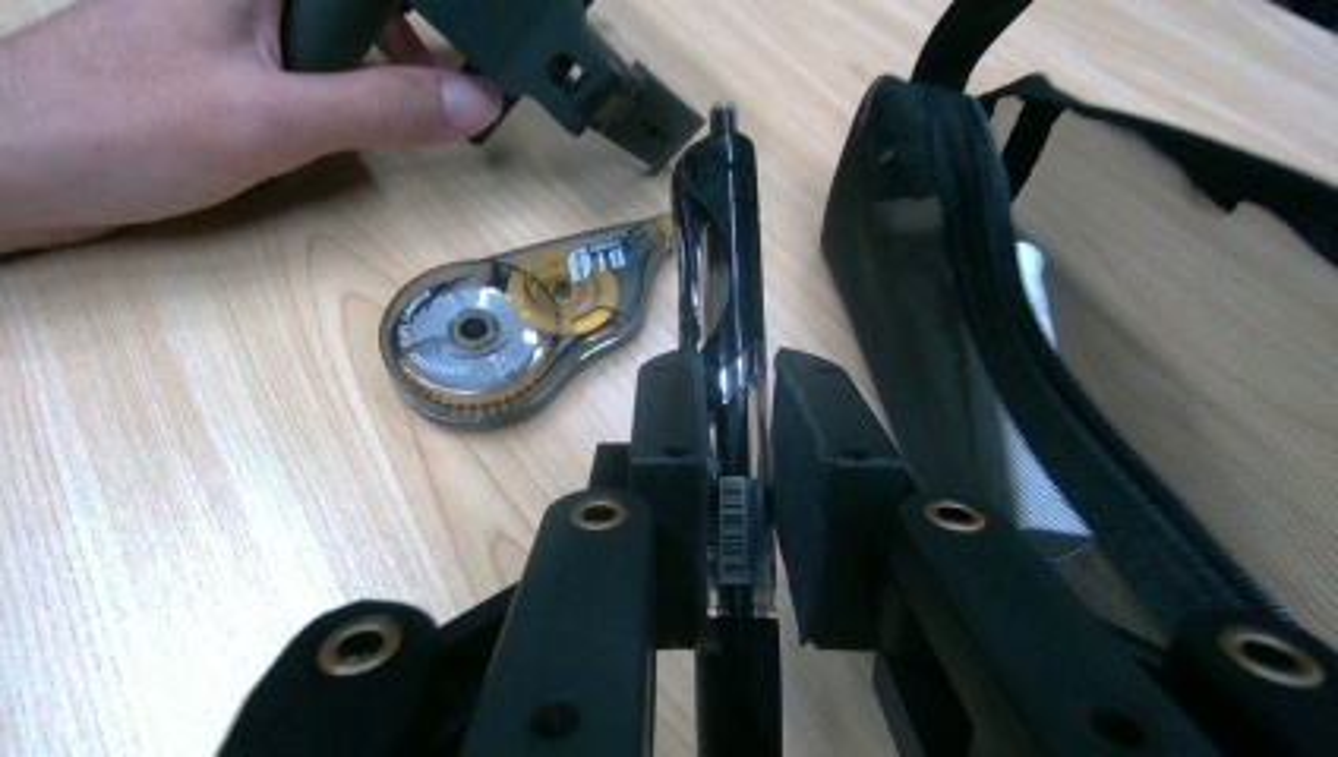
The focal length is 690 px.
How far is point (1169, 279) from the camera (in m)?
0.238
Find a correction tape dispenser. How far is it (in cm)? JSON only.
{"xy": [515, 320], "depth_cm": 18.5}
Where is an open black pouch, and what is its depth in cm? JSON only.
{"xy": [1008, 316], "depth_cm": 11.5}
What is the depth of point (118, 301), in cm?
19.3
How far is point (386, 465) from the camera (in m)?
0.173
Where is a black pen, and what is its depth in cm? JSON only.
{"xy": [721, 269], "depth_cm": 11.7}
